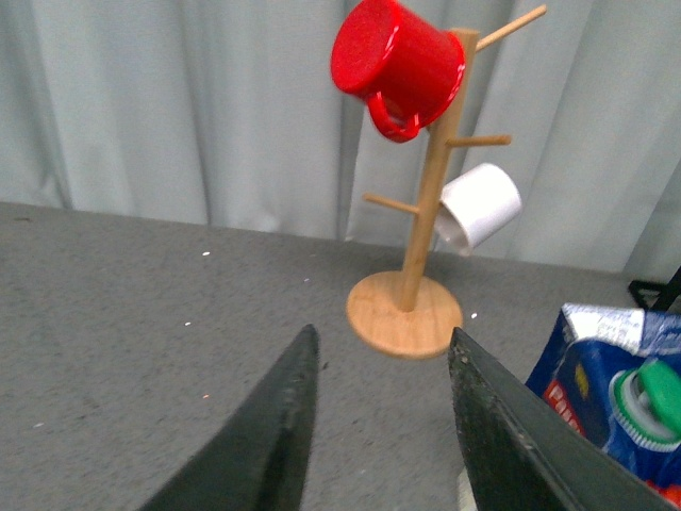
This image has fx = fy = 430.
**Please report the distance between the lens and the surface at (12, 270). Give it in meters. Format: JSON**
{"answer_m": 0.503}

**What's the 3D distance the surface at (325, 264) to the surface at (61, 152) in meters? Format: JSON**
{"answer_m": 0.392}

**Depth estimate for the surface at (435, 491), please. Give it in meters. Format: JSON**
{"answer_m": 0.331}

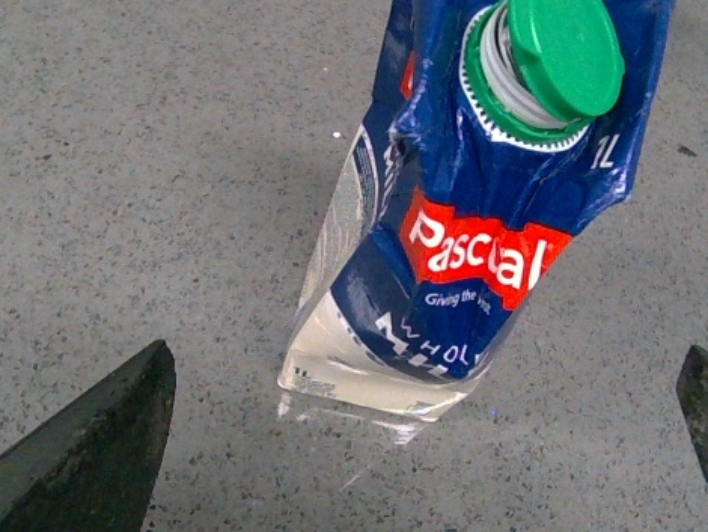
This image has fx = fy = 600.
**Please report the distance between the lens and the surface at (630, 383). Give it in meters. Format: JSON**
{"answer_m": 0.301}

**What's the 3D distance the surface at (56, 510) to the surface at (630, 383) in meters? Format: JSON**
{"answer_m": 0.291}

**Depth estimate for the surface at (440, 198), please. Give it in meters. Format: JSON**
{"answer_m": 0.115}

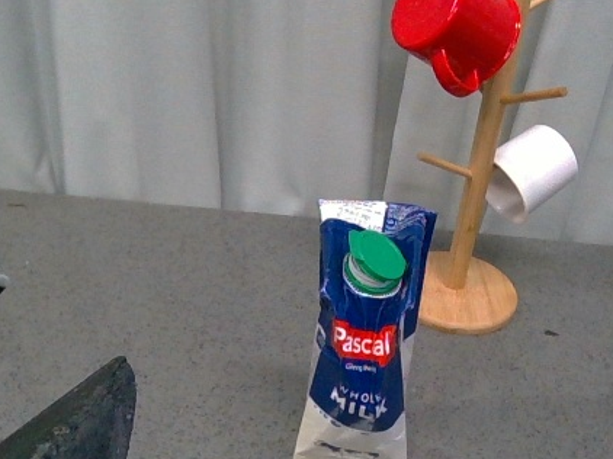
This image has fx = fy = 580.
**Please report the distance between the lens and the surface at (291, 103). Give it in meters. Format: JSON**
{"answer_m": 0.672}

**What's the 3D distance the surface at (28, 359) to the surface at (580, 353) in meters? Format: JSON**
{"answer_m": 0.499}

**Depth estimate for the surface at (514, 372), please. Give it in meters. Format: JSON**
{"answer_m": 0.505}

